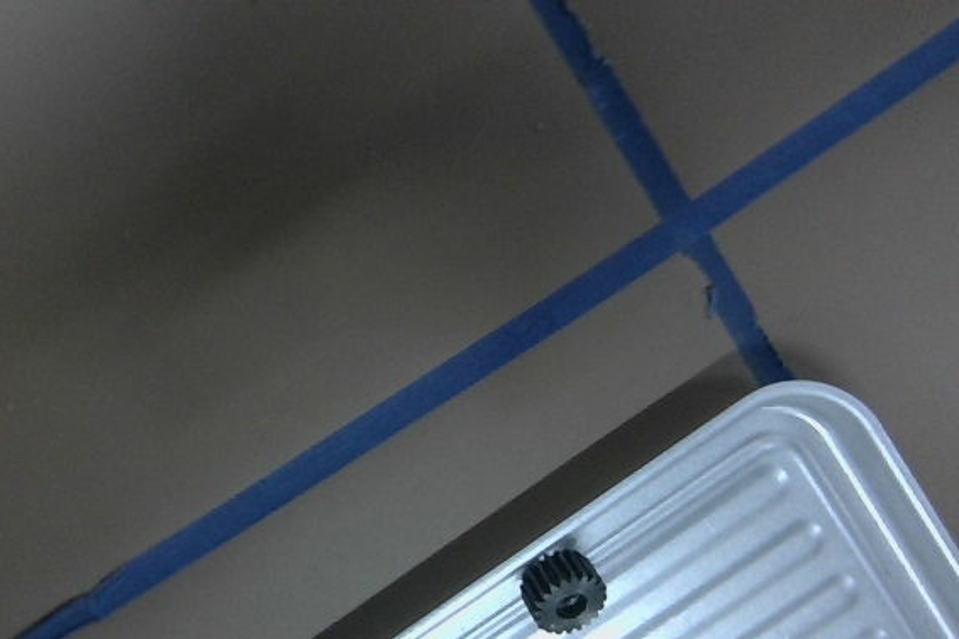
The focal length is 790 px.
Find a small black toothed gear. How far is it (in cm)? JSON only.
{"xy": [561, 583], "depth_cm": 21.1}
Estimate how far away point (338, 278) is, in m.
0.220
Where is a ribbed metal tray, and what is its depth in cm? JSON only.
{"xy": [780, 543], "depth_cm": 23.2}
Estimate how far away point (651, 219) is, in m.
0.223
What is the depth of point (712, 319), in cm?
22.7
